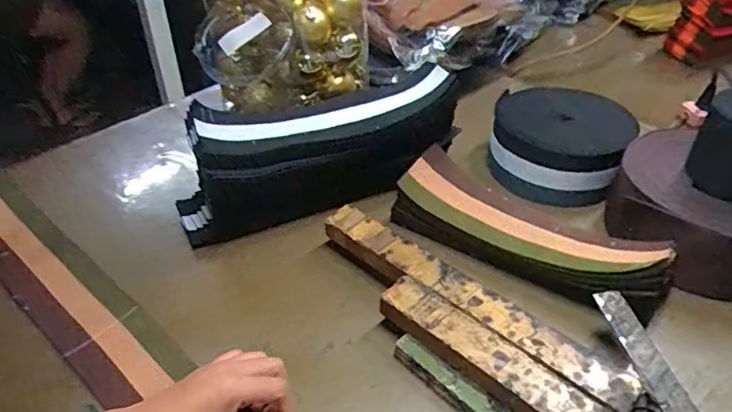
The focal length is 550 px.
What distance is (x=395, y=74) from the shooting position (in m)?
0.789

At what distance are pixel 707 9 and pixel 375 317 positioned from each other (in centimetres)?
81.0

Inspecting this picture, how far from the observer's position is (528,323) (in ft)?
1.554

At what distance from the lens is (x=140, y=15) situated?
1807 mm

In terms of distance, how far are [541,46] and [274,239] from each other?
74.2cm

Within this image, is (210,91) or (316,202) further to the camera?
(210,91)

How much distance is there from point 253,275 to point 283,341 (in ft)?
0.306

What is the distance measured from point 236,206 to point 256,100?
0.219 m

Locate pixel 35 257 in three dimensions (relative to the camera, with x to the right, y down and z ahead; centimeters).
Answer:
(-35.8, 5.6, 60.2)

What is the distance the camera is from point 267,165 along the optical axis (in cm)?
59.1

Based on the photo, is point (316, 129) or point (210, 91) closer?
point (316, 129)

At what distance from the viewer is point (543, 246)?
55.5cm

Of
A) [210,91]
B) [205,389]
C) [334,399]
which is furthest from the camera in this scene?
[210,91]

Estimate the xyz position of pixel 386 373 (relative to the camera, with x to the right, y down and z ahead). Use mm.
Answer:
(18, 147, 487)

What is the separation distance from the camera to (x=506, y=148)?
2.217ft

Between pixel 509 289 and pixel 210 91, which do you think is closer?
pixel 509 289

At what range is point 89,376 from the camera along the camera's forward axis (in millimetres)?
490

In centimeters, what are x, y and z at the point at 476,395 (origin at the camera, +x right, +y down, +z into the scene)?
(8.9, 15.2, 44.6)

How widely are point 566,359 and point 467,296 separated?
0.098 m

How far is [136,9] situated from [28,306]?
1490 millimetres

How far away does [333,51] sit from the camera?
0.679 metres

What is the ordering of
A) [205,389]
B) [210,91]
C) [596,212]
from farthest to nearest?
1. [210,91]
2. [596,212]
3. [205,389]

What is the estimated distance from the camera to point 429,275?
522 millimetres
